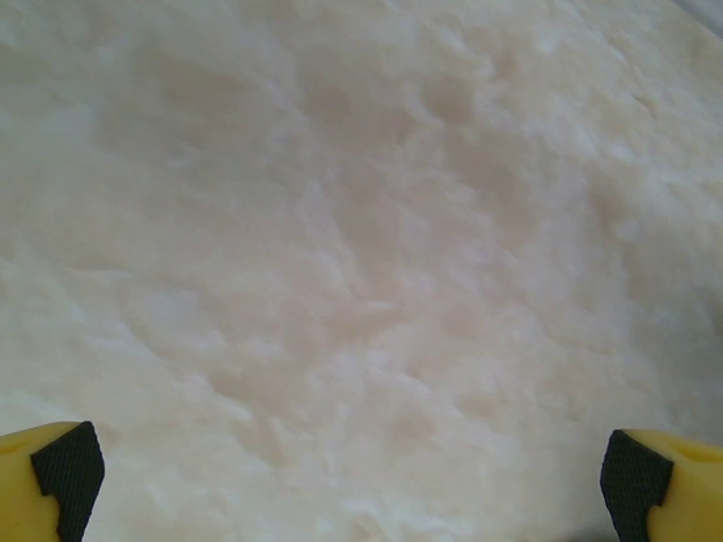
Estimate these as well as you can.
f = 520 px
- How far back from the lens is the spot at pixel 9,13?
- 21.6 cm
- What's the spatial distance between the spot at pixel 9,13 and the spot at pixel 278,152?
- 13.0 cm
- is the spot at pixel 278,152 more distant from the lens than the spot at pixel 558,64
- No
- Which one's further back, the spot at pixel 697,159 or the spot at pixel 439,299?
- The spot at pixel 697,159
- I want to know how far the spot at pixel 544,45 is from the camera.
- 35.1 cm
- i need the depth for the spot at pixel 380,356
- 26.0 cm
